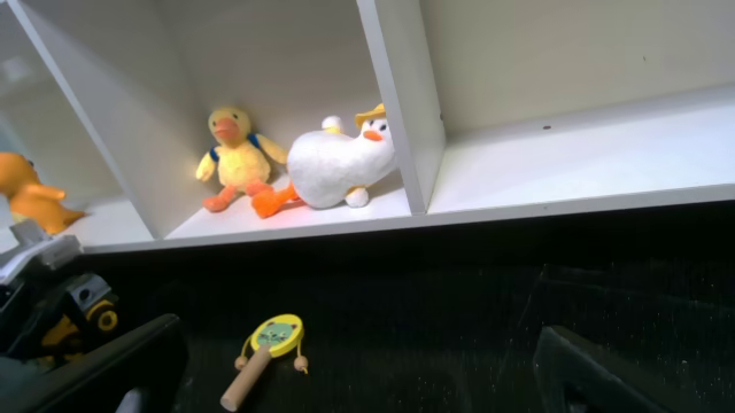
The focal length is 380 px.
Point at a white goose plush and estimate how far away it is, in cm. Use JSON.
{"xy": [338, 162], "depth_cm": 34.9}
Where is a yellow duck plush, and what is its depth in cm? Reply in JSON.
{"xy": [236, 158], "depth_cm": 46.7}
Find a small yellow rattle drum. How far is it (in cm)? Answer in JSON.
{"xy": [273, 339], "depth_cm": 34.1}
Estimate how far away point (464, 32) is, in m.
0.42
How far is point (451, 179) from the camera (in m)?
0.36
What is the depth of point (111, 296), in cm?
45.8
